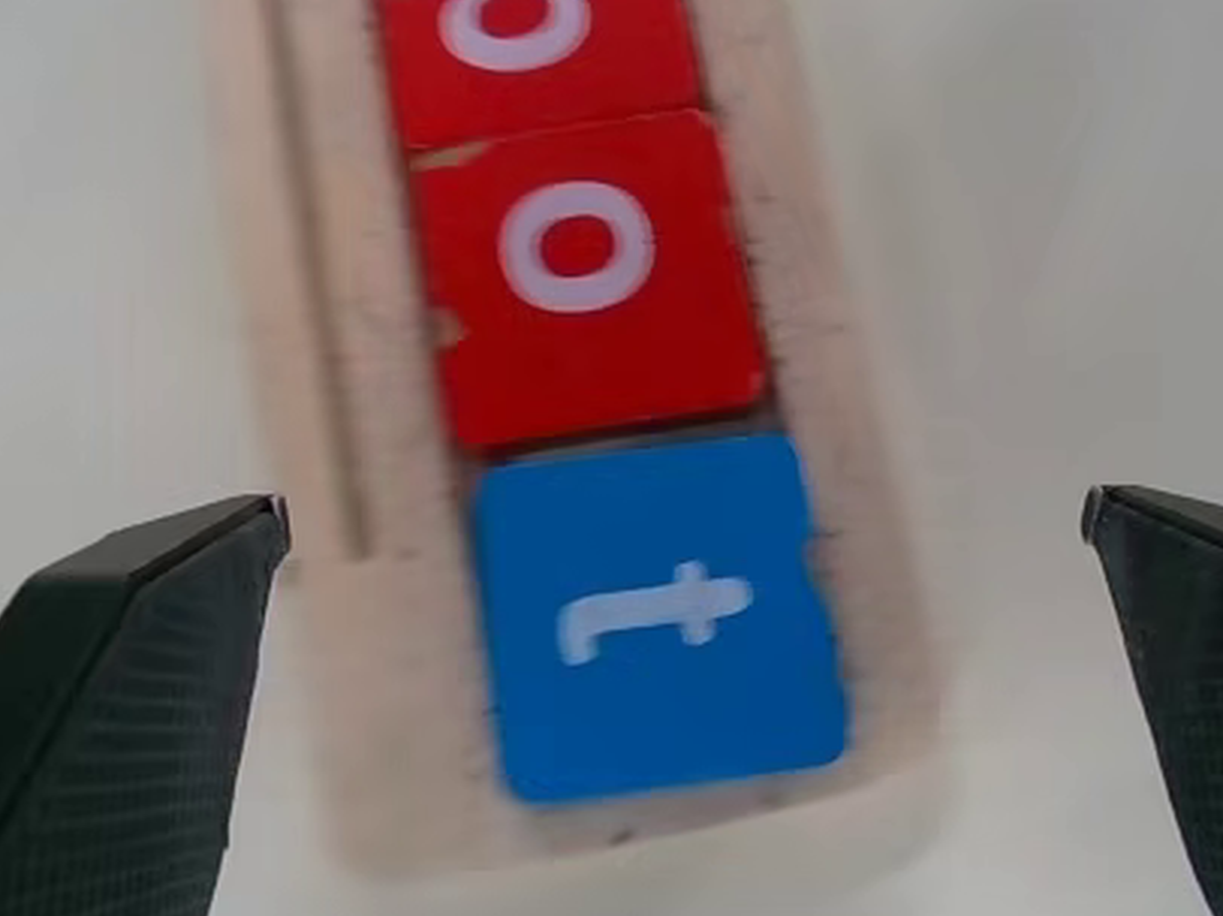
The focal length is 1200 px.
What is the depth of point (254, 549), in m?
0.09
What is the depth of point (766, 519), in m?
0.11
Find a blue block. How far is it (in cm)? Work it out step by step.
Pixel: (655, 610)
Edge pixels: (633, 450), (680, 784)
Apparent size = sqrt((680 - 633)^2 + (784 - 450)^2) = 337 px
True size ≈ 3.0 cm
Depth = focal length * true size / apparent size = 1200 * 3.0 / 337 = 10.7 cm
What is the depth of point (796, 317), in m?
0.12
